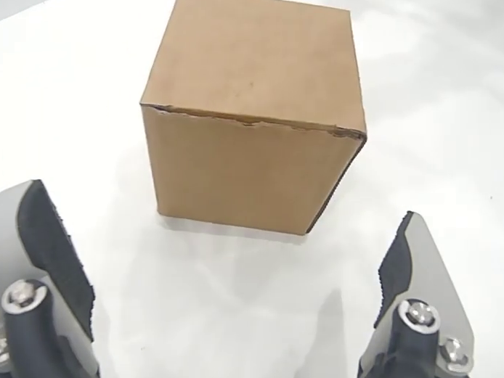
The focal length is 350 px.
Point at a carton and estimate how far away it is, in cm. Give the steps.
Position in the image: (252, 122)
Edge pixels: (141, 95), (366, 129)
Apparent span = sqrt((366 - 141)^2 + (129 - 95)^2) = 228 px
Physical span ≈ 8.1 cm
Depth = focal length * physical span / apparent span = 350 * 8.1 / 228 = 12.4 cm
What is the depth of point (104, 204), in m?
0.194
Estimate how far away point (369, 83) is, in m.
0.261
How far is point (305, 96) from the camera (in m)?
0.129
